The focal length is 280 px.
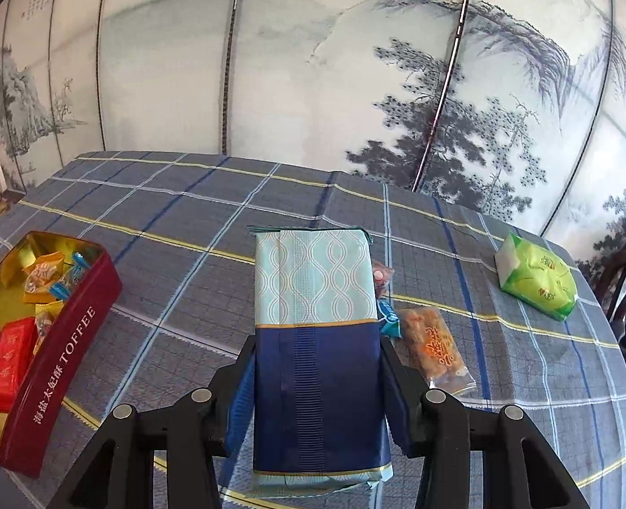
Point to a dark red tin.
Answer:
(60,362)

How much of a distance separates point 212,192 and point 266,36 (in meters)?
0.406

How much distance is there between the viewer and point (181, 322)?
225 mm

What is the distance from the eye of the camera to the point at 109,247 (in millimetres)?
282

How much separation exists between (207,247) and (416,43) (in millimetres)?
567

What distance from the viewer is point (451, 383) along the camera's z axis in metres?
0.197

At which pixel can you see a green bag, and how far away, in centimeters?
[536,281], 28.1 centimeters

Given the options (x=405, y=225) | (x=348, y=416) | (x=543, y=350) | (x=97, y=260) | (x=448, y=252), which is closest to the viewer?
(x=348, y=416)

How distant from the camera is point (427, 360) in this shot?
8.35 inches

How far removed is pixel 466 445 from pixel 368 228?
34.0 centimetres

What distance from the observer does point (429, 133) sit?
549 mm

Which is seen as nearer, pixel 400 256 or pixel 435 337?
pixel 435 337

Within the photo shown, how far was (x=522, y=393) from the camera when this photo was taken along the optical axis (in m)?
0.197

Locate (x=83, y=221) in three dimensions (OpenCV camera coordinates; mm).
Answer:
(-355, -58, 317)

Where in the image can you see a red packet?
[11,362]

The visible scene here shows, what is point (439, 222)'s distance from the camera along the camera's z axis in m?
0.433

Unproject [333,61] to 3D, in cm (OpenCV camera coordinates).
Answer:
(4.2, -42.1, 49.5)

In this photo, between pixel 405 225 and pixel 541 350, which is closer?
pixel 541 350

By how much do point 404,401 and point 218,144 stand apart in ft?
2.427

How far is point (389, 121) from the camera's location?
0.554 meters
